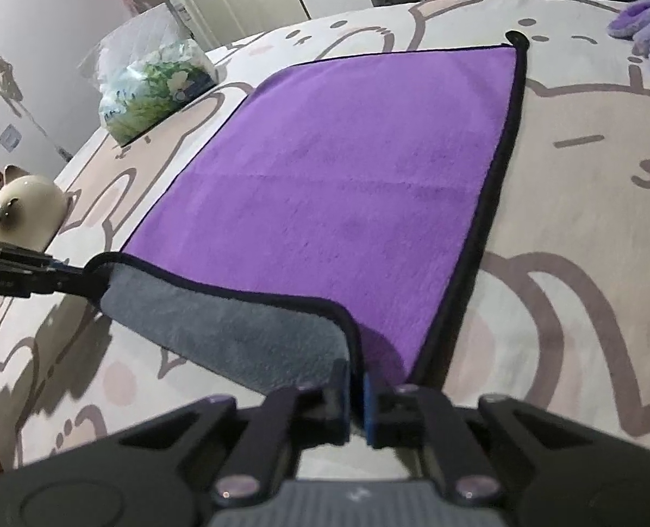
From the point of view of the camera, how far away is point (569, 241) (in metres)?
0.172

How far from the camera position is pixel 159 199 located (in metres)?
0.353

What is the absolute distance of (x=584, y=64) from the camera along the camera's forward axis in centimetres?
24.6

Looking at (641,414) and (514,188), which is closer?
(641,414)

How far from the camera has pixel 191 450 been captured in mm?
65

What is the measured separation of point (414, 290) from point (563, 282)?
2.82 inches

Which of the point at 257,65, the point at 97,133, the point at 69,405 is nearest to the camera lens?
the point at 69,405

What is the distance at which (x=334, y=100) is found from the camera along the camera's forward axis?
33.1cm

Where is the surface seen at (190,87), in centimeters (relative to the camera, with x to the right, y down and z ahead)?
(-18.8, -24.2, 49.9)

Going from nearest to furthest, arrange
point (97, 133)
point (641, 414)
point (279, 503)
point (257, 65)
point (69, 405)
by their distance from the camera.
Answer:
point (279, 503)
point (641, 414)
point (69, 405)
point (257, 65)
point (97, 133)

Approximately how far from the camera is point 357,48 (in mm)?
401

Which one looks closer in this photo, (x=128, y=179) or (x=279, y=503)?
(x=279, y=503)

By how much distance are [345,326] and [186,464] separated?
10.9 cm

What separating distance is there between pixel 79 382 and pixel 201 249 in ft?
0.480

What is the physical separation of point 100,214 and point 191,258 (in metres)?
0.227

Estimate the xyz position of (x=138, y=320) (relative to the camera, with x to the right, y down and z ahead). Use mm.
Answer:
(-129, 38, 257)

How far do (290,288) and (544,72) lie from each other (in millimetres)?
252

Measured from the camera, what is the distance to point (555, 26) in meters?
0.295

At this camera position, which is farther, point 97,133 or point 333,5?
point 333,5

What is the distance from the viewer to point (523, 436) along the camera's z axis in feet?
0.211

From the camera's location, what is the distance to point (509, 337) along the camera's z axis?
0.520 feet

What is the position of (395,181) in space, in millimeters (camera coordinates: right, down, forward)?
(43, -50, 240)
